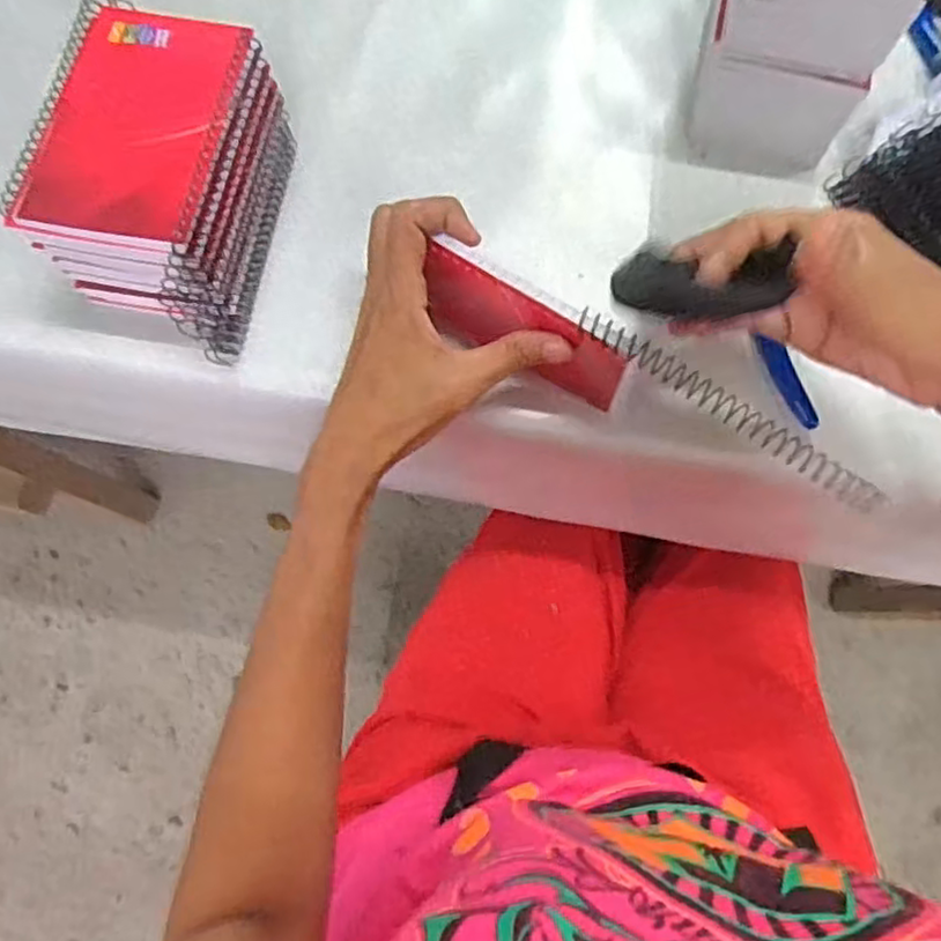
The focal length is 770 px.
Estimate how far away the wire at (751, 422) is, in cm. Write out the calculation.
Opposite edges: (579, 314), (880, 505)
Real size: about 15.6 cm
Size in the image = sqrt((880 - 579)^2 + (505 - 314)^2) = 356 px
Distance from the camera = focal length * real size / size in the image = 770 * 15.6 / 356 = 33.7 cm
